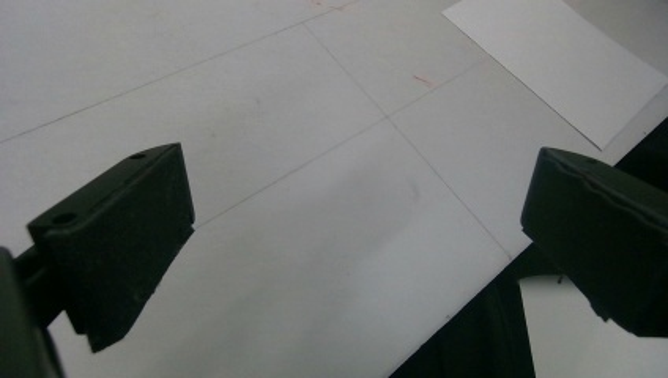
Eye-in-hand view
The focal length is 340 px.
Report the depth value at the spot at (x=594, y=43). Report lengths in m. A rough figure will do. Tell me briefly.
The spot at (x=594, y=43) sits 0.27 metres from the camera.
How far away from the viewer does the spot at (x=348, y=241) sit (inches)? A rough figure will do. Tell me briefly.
The camera sees the spot at (x=348, y=241) at a depth of 7 inches.
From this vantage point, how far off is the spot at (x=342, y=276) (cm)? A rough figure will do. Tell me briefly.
The estimated depth of the spot at (x=342, y=276) from the camera is 17 centimetres.
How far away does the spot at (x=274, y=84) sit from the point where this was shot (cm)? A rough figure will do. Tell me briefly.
In this image, the depth of the spot at (x=274, y=84) is roughly 21 centimetres.
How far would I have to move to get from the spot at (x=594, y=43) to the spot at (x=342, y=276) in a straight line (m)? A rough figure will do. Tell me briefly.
The distance from the spot at (x=594, y=43) to the spot at (x=342, y=276) is 0.28 metres.
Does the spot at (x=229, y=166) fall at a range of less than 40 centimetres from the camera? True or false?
True
